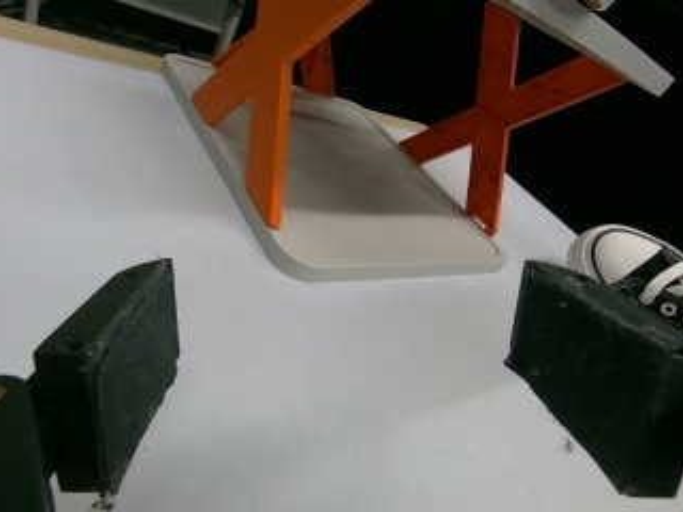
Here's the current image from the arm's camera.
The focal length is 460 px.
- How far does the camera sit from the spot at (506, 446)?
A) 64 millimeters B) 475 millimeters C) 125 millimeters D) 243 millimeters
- D
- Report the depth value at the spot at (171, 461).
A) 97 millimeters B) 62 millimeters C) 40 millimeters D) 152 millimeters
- D
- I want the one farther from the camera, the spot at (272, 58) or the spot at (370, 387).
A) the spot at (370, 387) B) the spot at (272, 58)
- B
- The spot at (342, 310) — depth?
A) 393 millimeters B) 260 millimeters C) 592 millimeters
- B
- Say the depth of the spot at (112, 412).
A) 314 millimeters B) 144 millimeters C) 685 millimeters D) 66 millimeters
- D
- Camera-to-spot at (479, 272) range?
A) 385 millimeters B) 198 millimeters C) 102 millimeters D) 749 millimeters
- A
